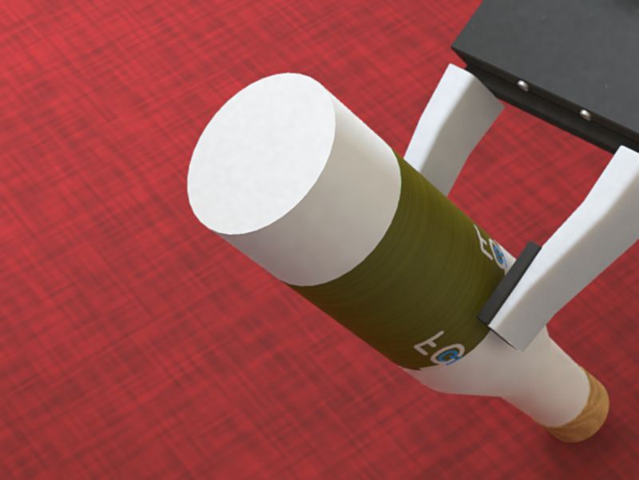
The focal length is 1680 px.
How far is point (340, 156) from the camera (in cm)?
53.9
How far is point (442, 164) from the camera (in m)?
0.66
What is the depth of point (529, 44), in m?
0.65
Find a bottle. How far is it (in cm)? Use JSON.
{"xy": [375, 249], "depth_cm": 56.1}
